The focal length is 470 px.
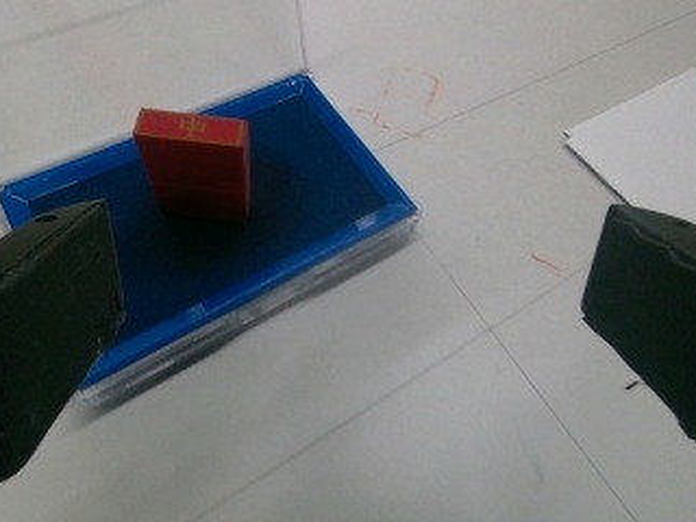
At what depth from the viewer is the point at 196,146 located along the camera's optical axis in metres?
0.139

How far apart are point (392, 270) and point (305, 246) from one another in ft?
0.127

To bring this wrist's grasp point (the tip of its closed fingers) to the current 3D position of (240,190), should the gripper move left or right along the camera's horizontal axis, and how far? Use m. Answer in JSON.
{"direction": "left", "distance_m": 0.035}

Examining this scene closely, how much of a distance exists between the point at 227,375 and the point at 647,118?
9.53 inches

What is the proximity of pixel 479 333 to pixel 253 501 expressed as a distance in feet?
0.328

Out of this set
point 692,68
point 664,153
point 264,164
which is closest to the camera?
point 264,164

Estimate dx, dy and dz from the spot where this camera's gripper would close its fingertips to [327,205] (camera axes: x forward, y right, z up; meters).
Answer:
(0.074, -0.006, 0.017)

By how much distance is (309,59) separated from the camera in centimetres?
23.9

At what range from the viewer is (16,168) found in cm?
18.6

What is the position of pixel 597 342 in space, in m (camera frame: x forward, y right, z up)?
(0.188, 0.096, -0.032)

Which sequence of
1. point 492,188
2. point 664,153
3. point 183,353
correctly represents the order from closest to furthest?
point 183,353, point 492,188, point 664,153

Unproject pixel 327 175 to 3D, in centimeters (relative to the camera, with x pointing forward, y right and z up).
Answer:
(18.9, -0.8, 3.4)

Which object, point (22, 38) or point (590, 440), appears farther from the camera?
point (22, 38)

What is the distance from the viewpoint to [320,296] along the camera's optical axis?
7.09 inches

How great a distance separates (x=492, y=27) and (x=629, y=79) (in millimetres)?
79

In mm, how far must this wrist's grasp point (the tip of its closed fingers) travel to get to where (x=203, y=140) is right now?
60

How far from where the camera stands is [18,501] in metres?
0.135

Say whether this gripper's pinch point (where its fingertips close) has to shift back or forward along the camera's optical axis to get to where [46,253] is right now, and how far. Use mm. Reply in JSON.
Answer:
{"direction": "back", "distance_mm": 42}

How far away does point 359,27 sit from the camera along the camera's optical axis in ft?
0.838

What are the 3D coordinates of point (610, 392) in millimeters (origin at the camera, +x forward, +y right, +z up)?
(180, 97, -49)

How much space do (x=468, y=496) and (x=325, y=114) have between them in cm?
15.5

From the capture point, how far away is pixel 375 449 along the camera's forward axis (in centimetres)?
15.8

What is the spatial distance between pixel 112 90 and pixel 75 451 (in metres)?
0.157

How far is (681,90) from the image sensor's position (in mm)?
264

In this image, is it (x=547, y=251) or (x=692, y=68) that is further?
(x=692, y=68)

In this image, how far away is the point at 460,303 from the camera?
18.8cm

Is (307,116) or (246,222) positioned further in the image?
(307,116)
